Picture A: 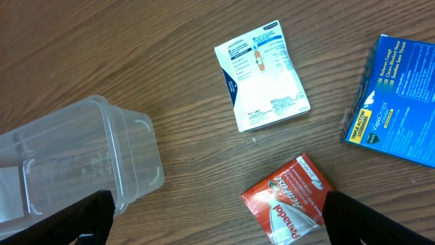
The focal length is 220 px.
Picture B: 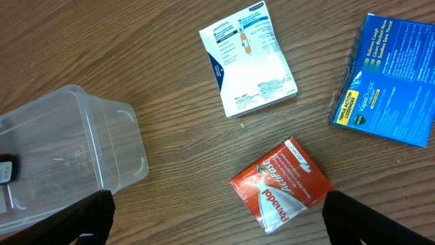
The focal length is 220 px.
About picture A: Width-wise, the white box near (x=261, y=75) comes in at 75 mm.
